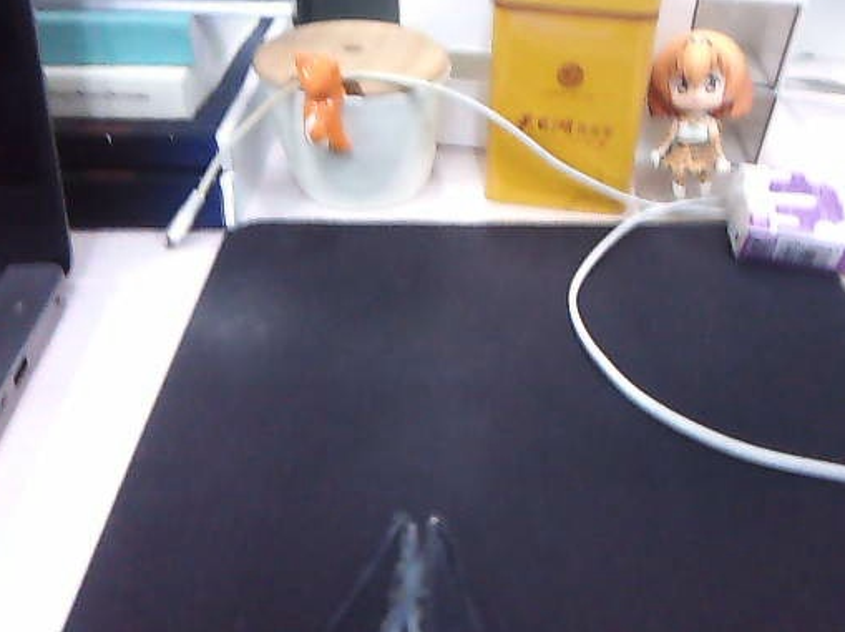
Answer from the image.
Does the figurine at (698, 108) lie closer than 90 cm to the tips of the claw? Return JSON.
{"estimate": true}

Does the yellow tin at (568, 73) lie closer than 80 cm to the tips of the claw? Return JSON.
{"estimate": true}

